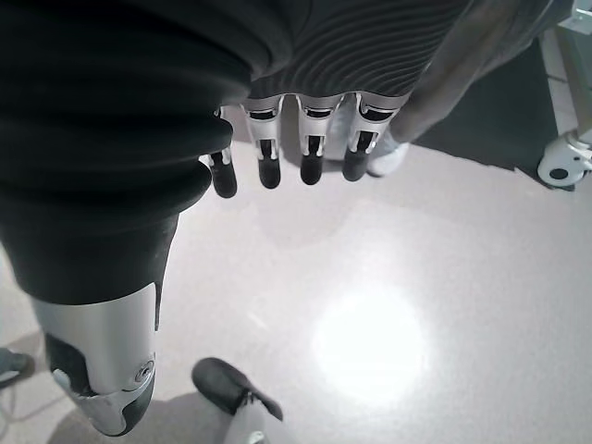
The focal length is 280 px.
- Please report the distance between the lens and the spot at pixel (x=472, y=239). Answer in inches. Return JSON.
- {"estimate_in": 28.5}
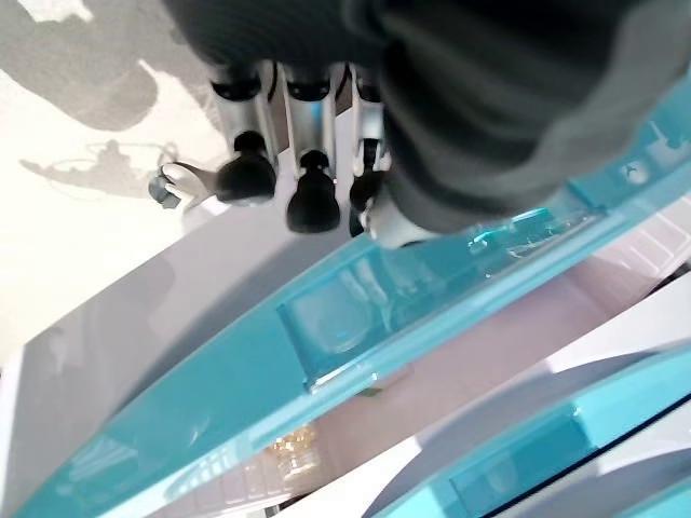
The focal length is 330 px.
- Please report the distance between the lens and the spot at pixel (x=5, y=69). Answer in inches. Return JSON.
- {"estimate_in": 19.0}
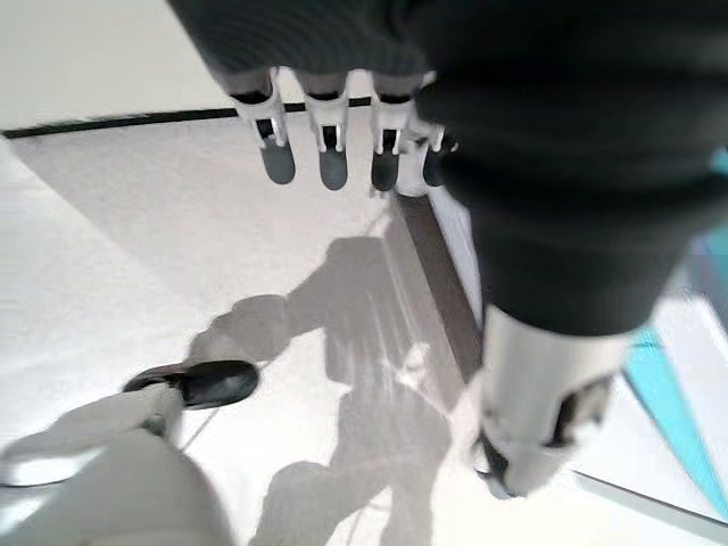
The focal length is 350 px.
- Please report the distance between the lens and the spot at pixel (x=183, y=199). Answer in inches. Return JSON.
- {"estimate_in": 24.3}
